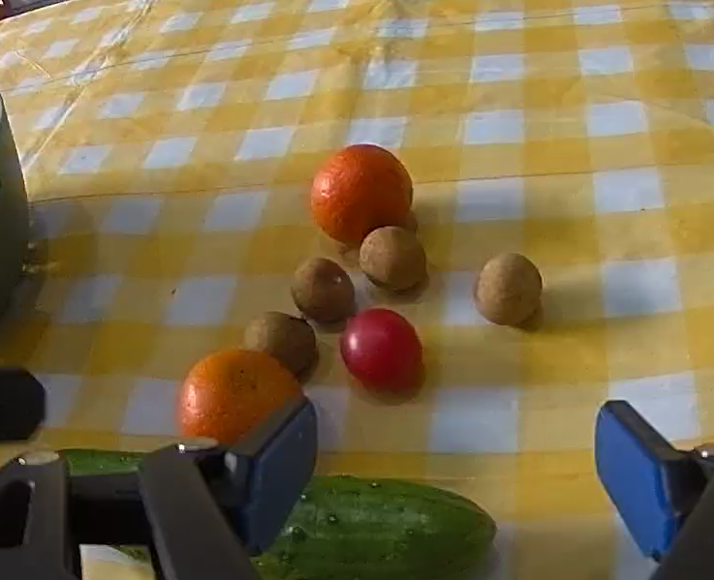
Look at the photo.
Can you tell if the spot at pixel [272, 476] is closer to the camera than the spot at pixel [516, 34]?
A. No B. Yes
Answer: B.
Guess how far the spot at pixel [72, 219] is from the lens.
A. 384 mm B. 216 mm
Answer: A.
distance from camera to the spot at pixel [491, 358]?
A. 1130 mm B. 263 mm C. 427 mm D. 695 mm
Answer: B.
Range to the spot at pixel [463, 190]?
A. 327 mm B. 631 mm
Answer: A.
